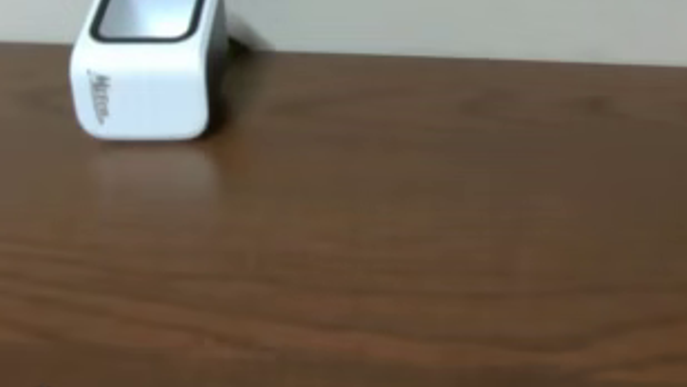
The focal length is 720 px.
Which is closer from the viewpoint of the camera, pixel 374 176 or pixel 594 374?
pixel 594 374

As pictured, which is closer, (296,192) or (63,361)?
(63,361)

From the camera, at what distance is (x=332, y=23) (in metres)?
0.575

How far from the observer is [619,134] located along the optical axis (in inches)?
18.63

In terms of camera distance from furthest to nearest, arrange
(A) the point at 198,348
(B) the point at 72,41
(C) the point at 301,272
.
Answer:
(B) the point at 72,41
(C) the point at 301,272
(A) the point at 198,348

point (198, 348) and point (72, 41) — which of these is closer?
point (198, 348)

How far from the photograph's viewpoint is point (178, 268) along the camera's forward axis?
0.383 meters

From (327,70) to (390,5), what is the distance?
0.070m

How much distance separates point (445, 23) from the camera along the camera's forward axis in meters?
0.557

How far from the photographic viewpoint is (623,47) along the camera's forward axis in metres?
0.539

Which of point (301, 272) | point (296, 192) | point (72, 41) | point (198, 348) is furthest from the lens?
point (72, 41)

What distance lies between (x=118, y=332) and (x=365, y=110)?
24.3 centimetres

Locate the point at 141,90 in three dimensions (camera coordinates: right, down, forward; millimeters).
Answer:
(-124, -65, 460)

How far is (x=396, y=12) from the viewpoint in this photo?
559 mm

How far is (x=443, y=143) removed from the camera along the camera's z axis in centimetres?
47.4

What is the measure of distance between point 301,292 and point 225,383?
0.063 meters

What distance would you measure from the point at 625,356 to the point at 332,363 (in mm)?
132

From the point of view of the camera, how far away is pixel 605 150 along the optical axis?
0.458 meters

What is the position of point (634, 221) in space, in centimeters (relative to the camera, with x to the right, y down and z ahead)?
(16.6, 1.6, 39.8)

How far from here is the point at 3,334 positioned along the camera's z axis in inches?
13.66

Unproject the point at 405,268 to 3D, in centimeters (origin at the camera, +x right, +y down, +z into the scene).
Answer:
(3.3, 3.8, 37.5)

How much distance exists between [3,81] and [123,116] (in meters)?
0.166

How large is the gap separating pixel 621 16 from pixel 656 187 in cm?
16.8
